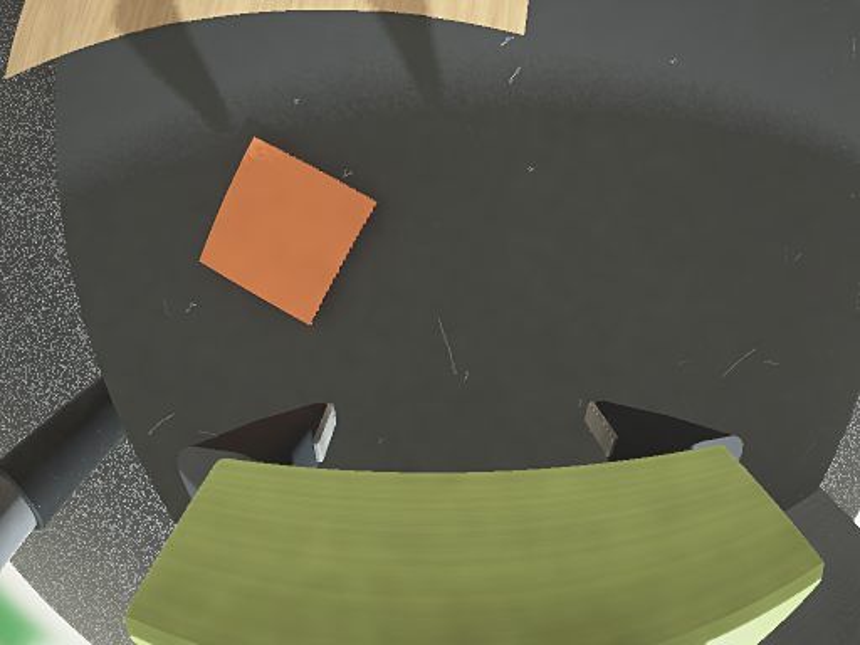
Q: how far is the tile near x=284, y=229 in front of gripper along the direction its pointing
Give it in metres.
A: 0.054 m.
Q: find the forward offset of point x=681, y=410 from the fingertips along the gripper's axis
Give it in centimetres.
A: 6.7 cm.
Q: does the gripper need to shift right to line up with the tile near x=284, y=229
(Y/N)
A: N.
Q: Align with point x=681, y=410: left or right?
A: Right.
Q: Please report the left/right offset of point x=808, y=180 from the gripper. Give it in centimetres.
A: Right 24.5 cm.
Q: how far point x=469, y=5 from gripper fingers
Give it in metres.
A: 0.170 m.
